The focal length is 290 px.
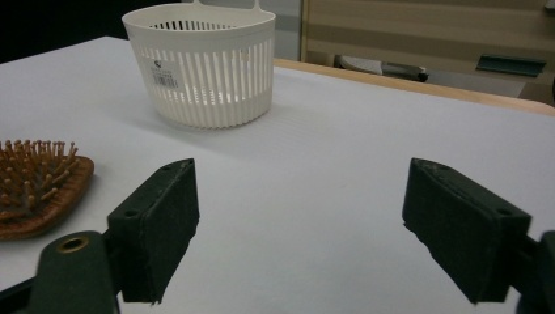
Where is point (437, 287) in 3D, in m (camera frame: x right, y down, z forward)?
(0.092, 0.074, 0.161)

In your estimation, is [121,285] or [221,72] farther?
[221,72]

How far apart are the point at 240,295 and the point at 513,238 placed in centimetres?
13.3

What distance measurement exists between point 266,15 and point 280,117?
109 millimetres

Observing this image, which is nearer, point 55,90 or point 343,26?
point 55,90

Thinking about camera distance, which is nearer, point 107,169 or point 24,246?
point 24,246

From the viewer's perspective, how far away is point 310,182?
0.765ft

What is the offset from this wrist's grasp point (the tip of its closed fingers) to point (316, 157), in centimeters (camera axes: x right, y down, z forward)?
(2.7, -0.6, 14.8)

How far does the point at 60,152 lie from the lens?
0.729ft

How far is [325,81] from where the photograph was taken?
1.330 feet

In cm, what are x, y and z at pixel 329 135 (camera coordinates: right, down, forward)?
(5.3, -2.2, 29.0)

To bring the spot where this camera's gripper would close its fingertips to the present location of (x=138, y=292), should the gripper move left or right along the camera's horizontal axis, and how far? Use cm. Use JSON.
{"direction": "left", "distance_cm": 4.2}

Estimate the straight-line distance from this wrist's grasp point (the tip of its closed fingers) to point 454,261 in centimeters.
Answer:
5.8

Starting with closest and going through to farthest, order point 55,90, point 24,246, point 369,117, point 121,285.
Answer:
1. point 121,285
2. point 24,246
3. point 369,117
4. point 55,90

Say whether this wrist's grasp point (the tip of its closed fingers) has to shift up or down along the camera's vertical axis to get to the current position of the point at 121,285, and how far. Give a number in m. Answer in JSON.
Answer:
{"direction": "down", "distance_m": 0.024}

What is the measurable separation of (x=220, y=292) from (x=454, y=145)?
24.9 centimetres

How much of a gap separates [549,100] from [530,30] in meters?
0.303

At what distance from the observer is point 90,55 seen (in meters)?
0.508

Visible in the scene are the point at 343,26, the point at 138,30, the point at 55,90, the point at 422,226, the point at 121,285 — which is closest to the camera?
the point at 121,285

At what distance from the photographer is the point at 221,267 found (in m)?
0.172

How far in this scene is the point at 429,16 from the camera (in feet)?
3.805

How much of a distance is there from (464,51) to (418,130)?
1166 mm

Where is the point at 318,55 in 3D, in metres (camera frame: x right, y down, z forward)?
(0.239, -0.576, 1.616)

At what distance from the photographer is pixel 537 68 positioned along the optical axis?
1102 mm

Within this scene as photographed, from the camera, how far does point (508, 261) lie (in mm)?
66

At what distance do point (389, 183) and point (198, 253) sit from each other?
0.155 m

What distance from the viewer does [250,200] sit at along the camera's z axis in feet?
0.710
